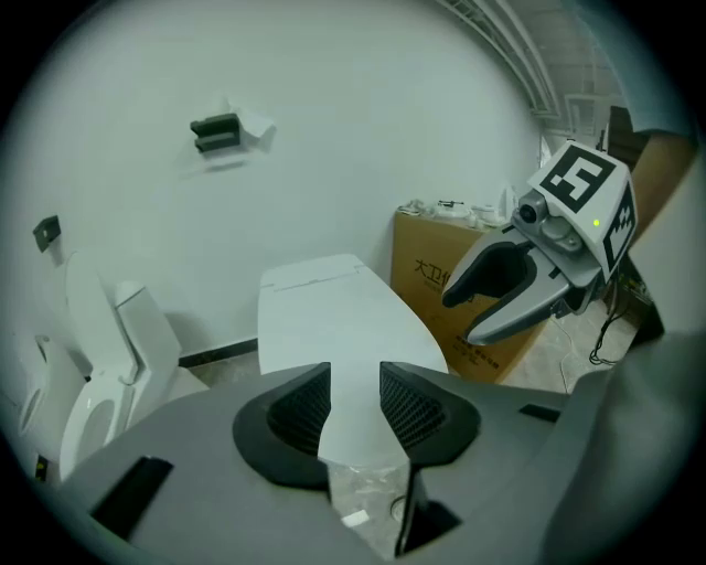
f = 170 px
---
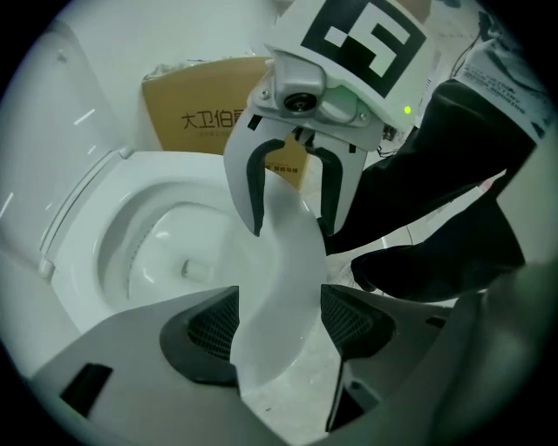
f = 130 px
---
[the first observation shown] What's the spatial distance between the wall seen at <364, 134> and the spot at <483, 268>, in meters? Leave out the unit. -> 0.838
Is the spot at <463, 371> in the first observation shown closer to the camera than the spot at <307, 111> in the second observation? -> nope
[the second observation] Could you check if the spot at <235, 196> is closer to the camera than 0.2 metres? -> yep
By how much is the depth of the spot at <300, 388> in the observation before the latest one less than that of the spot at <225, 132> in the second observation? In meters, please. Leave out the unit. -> 0.417
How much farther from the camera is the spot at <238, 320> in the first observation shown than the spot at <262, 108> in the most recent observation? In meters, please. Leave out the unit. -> 0.673
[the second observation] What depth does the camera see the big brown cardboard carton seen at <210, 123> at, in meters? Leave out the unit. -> 0.445
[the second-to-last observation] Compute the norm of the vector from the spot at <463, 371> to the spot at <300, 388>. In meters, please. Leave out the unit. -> 0.903
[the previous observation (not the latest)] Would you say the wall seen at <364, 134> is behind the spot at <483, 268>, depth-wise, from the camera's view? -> yep
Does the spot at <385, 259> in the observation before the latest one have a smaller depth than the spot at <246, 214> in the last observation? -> nope
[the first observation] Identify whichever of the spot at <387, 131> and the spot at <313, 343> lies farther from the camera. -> spot at <387, 131>
